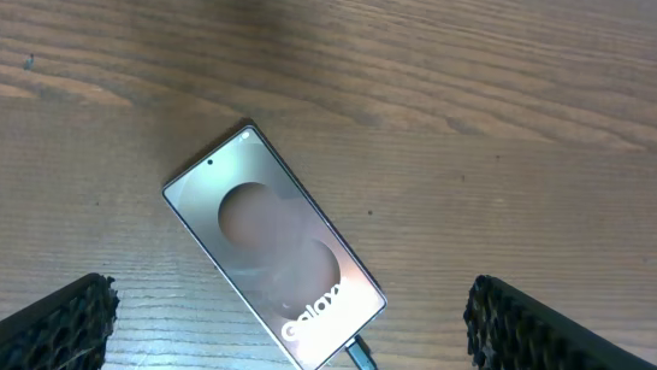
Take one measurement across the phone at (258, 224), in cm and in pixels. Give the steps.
True span: about 16.4 cm
Opposite edges: (205, 155), (348, 340)
Span in pixels = sqrt((348 - 205)^2 + (340 - 155)^2) = 234 px
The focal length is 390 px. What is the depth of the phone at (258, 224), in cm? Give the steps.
Depth = focal length * true span / span in pixels = 390 * 16.4 / 234 = 27.3 cm
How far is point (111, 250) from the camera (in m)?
0.26
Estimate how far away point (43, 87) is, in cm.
26.0
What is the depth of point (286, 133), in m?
0.29
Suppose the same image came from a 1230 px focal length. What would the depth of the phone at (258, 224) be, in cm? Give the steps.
Depth = focal length * true span / span in pixels = 1230 * 16.4 / 234 = 86.2 cm
